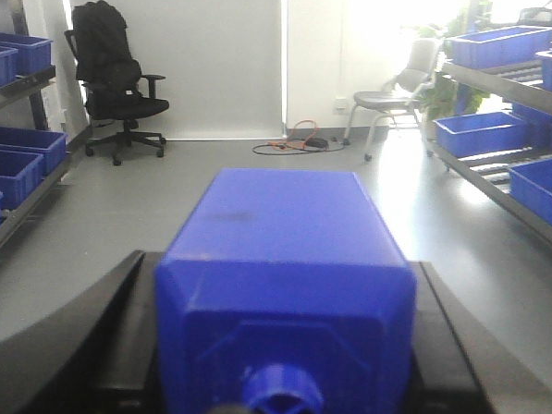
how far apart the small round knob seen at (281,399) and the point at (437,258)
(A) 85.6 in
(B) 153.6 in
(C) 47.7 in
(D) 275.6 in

(A) 85.6 in

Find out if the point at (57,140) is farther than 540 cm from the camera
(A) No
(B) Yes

(A) No

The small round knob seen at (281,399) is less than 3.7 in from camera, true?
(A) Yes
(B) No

(A) Yes

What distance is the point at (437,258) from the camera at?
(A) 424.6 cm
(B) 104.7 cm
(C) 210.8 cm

(C) 210.8 cm

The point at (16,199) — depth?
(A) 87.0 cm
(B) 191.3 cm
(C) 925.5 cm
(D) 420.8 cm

(B) 191.3 cm

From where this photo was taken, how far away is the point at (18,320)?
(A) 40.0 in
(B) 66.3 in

(B) 66.3 in

